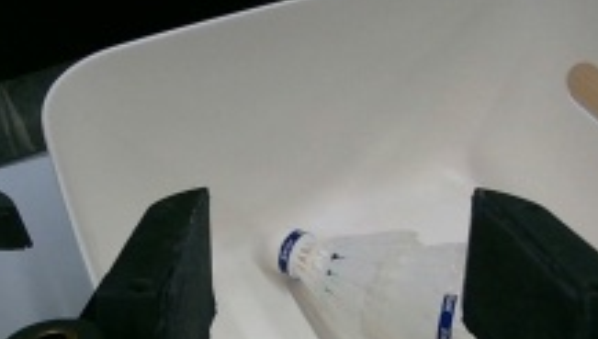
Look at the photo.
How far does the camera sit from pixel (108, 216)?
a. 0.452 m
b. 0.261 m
b.
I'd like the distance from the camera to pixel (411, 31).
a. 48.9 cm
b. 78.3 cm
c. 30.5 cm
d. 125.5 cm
c.
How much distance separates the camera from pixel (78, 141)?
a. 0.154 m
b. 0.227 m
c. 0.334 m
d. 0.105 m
b.
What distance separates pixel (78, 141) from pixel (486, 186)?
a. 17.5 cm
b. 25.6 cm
b.
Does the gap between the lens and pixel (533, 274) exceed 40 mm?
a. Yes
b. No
a.
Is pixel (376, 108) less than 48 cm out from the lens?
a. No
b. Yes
b.
